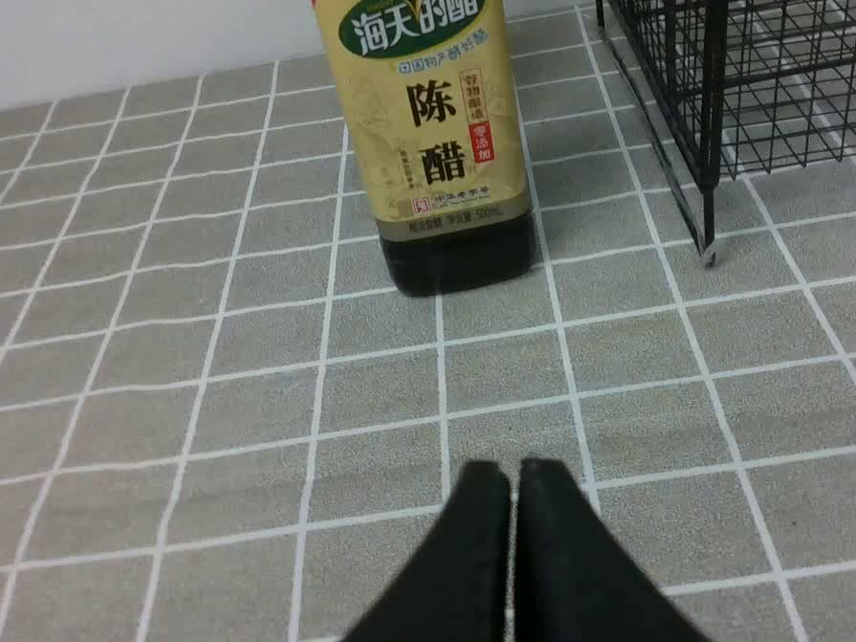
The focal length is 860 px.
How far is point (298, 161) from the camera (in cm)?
49.1
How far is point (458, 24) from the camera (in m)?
0.315
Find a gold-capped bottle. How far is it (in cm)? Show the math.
Location: (436, 125)
Edges: (347, 127), (517, 102)
Span in pixels = √((517 - 347)² + (127 - 102)²) = 172 px
True span ≈ 6.8 cm
Depth = focal length · true span / span in pixels = 860 · 6.8 / 172 = 34.0 cm
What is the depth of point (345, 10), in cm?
30.7
